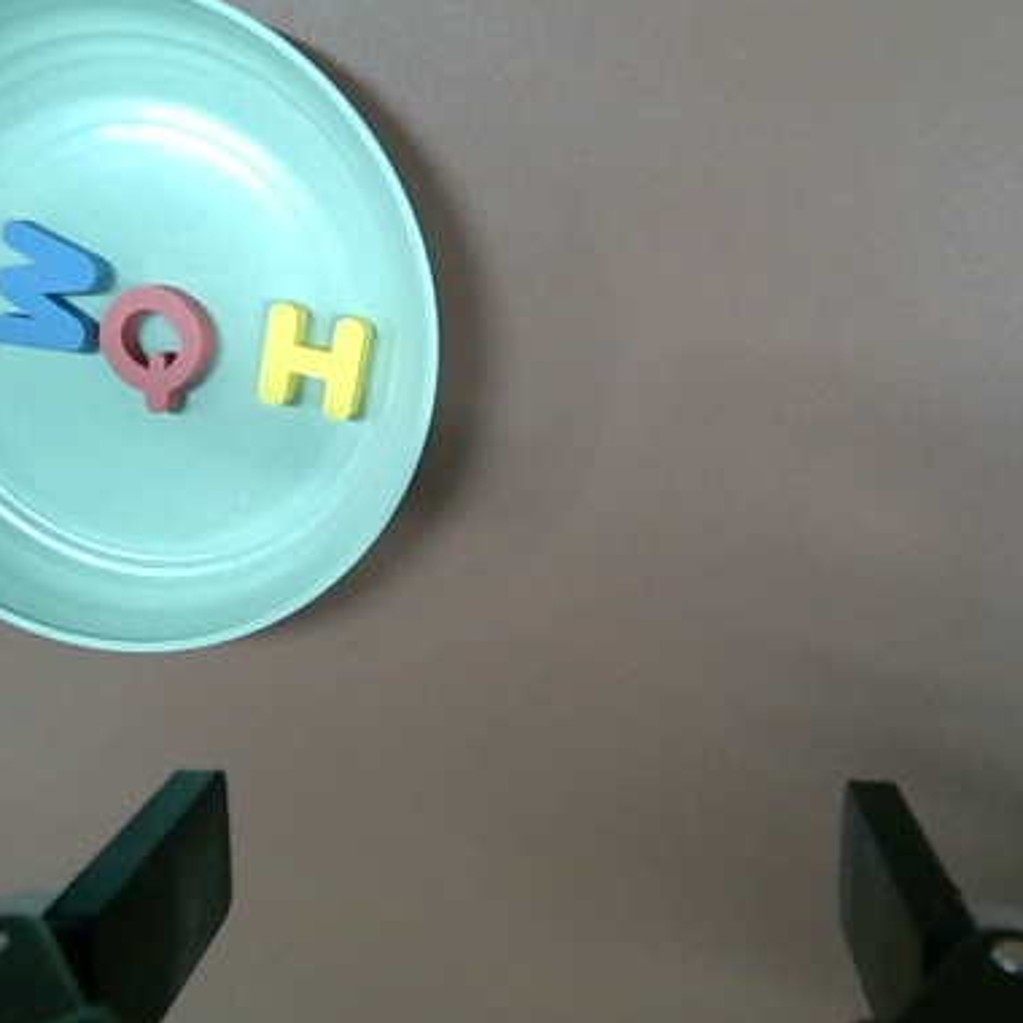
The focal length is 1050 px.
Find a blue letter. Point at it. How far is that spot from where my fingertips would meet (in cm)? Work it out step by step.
Where the fingertips would meet: at (537, 831), depth ~ 16.4 cm
Blue letter: at (44, 289), depth ~ 31.8 cm
Forward = object depth - fingertip depth = 31.8 - 16.4 = 15.4 cm
Right of the fingertips ~ -16.1 cm
Down from the fingertips ~ -10.7 cm
Straight-line distance = sqrt(forward**2 + right**2 + down**2) = sqrt(15.4**2 + (-16.1)**2 + (-10.7)**2) = 24.7 cm
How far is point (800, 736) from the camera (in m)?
0.344
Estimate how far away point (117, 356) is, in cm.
32.0
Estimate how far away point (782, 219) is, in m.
0.309
